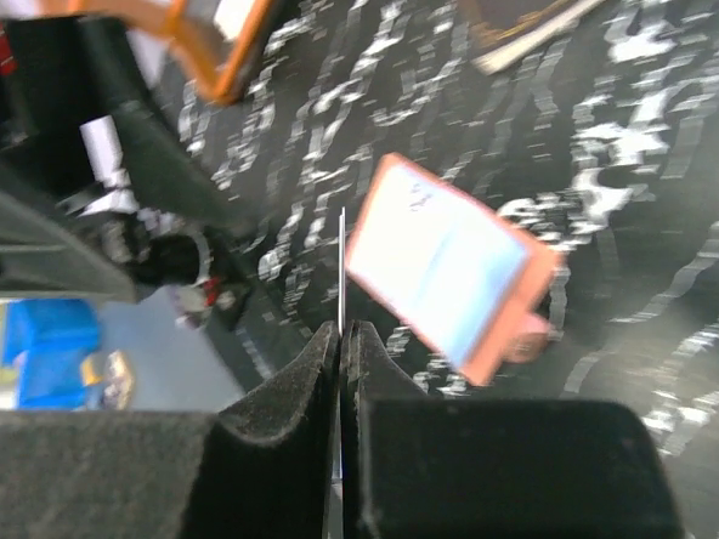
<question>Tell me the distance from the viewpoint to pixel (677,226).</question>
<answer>243 millimeters</answer>
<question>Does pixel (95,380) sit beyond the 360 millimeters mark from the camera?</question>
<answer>yes</answer>
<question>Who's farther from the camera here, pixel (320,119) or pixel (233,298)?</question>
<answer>pixel (233,298)</answer>
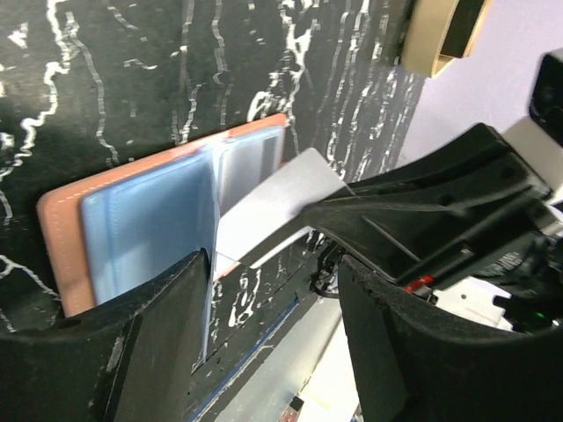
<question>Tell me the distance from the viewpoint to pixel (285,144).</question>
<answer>253 millimeters</answer>
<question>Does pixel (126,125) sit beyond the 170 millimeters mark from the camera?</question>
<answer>no</answer>
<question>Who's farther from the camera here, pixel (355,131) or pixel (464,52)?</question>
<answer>pixel (464,52)</answer>
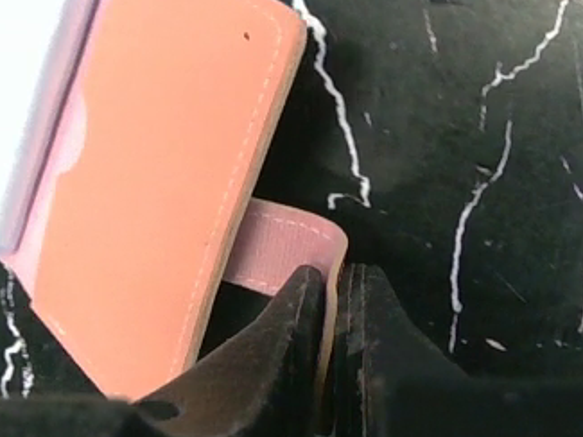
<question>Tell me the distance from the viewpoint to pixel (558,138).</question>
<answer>142 millimeters</answer>
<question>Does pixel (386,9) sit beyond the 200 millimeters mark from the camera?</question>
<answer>no</answer>
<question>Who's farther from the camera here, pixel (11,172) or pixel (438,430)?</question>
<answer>pixel (11,172)</answer>
